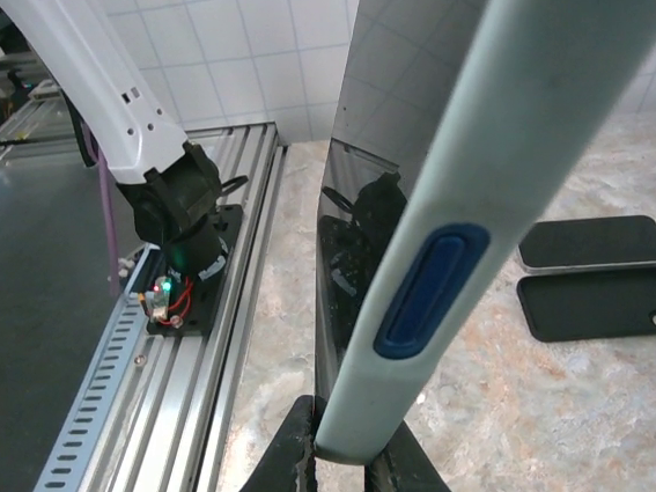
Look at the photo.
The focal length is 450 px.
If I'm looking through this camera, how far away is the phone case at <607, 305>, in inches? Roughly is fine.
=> 16 in.
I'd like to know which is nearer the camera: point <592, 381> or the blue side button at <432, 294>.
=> The blue side button at <432, 294>.
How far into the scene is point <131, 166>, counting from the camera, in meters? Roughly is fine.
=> 0.39 m.
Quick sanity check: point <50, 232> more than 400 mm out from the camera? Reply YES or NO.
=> YES.
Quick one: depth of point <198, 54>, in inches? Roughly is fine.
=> 27 in.
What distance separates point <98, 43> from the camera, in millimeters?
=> 356 mm.
